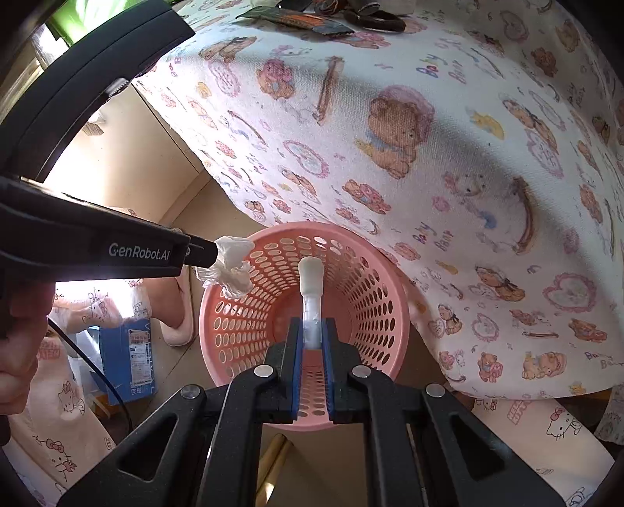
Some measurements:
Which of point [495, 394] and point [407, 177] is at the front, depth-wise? It looks like point [407, 177] is nearer.
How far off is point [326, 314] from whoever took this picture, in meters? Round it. It's 0.47 metres away.
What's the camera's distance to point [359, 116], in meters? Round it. Maybe 0.08 metres.
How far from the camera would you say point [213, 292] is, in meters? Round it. Close to 0.27 metres.
